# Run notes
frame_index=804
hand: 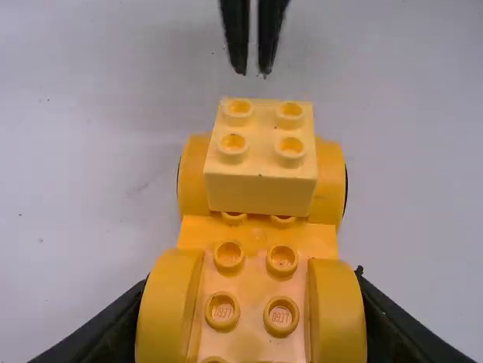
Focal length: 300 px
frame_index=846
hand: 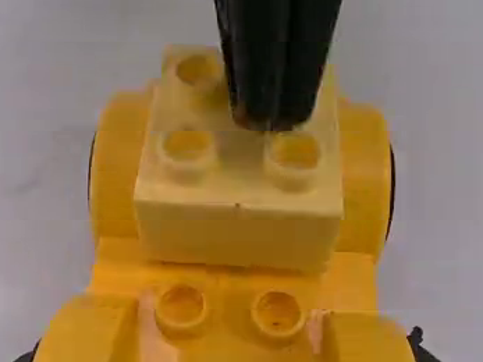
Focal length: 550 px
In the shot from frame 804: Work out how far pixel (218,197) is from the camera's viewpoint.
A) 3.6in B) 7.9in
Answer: A
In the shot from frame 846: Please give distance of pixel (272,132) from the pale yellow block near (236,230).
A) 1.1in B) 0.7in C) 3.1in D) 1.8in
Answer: B
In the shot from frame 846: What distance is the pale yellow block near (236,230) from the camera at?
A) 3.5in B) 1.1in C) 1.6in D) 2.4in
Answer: A
